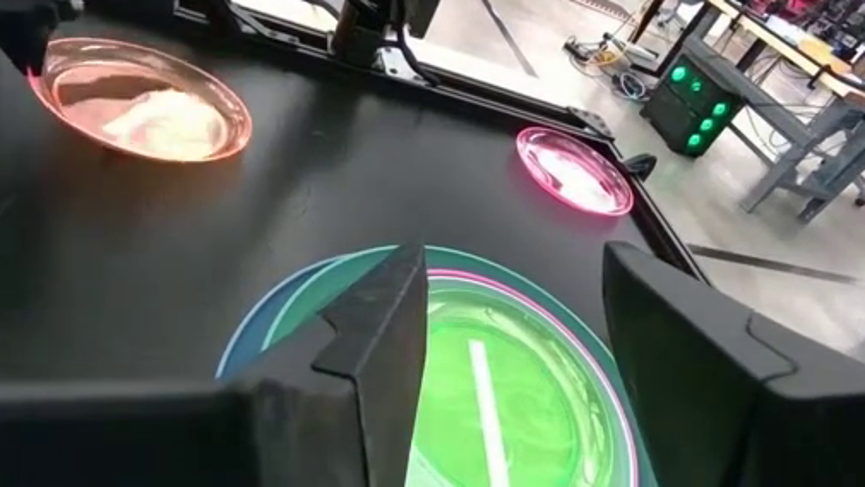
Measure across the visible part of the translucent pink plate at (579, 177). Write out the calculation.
Real span ≈ 15.4 cm
Edge pixels: (519, 134), (626, 211)
Apparent span = sqrt((626 - 519)^2 + (211 - 134)^2) = 132 px
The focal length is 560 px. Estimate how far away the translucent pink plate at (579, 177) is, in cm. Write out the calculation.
Depth = focal length * real span / apparent span = 560 * 15.4 / 132 = 65.3 cm
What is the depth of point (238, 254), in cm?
37.1
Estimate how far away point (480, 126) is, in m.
0.66
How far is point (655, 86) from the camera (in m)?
3.55
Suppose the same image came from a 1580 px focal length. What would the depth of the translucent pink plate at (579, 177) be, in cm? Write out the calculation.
Depth = focal length * real span / apparent span = 1580 * 15.4 / 132 = 184.3 cm
